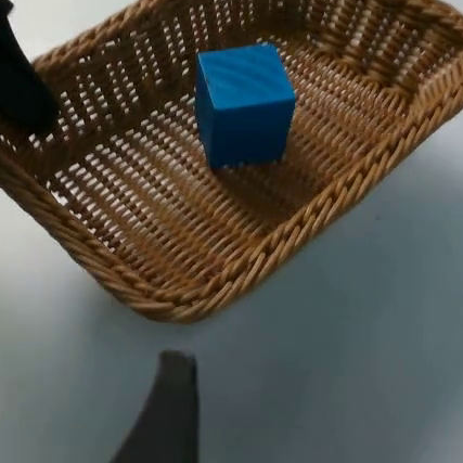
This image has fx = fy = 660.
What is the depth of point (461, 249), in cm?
43.4
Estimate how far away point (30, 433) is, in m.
0.380
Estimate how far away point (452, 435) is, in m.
0.367
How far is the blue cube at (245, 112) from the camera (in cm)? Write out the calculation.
Physical size: about 8.0 cm
Edges: (237, 48), (253, 164)
Size in the image = sqrt((253 - 237)^2 + (164 - 48)^2) = 117 px
Distance from the camera = focal length * physical size / size in the image = 660 * 8.0 / 117 = 45.1 cm
